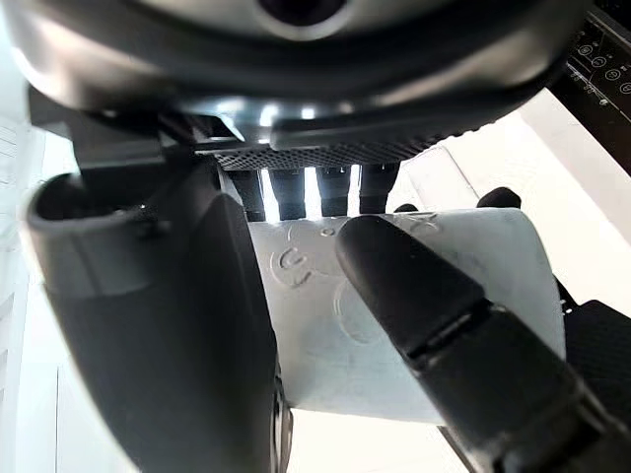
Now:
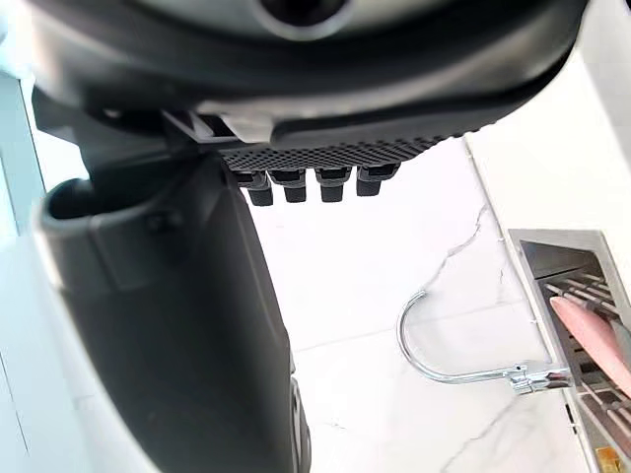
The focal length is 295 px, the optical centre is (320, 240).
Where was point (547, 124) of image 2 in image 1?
[580, 241]
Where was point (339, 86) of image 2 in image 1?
on the gripper
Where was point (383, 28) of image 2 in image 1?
on the gripper
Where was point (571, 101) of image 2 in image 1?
[592, 227]
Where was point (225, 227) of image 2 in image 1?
on the gripper
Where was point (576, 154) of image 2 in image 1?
[609, 266]
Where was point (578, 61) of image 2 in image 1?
[588, 201]
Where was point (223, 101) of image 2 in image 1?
on the gripper
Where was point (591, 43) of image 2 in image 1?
[594, 191]
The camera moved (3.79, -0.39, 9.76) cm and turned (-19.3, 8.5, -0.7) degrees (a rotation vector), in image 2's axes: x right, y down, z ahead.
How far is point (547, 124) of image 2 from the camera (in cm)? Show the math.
Match in image 1: (580, 241)
Lens distortion: small
With the camera's turn undone = (580, 241) rotated by (19.3, -8.5, 0.7) degrees = (522, 146)
Parallax in x = 522 − 547 = -25 px
Pixels from centre = 522 − 320 = 202 px
Depth = (focal length × move right − pixels from centre × move ahead) ÷ parallax = (295 × 3.79 − 202 × 9.76) ÷ (-25) = (1118.05 − 1971.52) ÷ (-25) = -853.47 ÷ (-25) = 34.1 cm
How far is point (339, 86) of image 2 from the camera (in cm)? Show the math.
Match in image 1: it moves with the camera, so can't triangulate
Estimated depth ≈ 4.8 cm
